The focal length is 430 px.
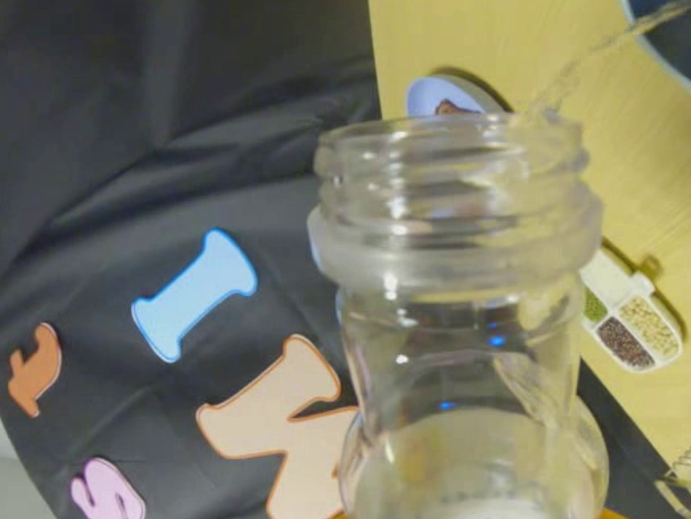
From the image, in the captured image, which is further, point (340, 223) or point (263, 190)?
point (263, 190)

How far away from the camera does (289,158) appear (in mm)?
859

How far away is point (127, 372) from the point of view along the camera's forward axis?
832 mm

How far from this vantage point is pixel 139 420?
2.594ft

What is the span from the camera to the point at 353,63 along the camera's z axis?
2.956ft

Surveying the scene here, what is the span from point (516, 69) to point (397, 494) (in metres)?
0.352

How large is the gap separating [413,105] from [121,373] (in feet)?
2.674

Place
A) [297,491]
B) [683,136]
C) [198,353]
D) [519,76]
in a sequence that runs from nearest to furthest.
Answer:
[683,136], [519,76], [297,491], [198,353]

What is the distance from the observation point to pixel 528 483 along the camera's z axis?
7.1 centimetres

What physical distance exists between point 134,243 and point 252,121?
38.7 cm

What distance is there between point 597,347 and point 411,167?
494 mm

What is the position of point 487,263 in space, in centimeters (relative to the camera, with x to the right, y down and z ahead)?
(2.0, 0.0, 6.0)

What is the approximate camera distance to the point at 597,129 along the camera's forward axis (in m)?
0.269

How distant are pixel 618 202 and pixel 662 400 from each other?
27.8cm

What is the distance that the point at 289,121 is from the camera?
88.9 centimetres

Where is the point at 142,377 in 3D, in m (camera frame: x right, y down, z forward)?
(-0.442, 0.245, 0.815)

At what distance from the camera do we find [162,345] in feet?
2.681

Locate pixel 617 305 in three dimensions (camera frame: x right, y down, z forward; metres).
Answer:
(0.246, 0.042, 0.340)

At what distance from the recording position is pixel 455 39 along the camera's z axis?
35.5 cm

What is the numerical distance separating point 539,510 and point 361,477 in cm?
4.2

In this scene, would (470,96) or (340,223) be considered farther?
(470,96)

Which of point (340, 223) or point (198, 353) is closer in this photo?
point (340, 223)

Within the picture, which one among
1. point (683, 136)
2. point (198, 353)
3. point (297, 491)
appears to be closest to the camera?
point (683, 136)
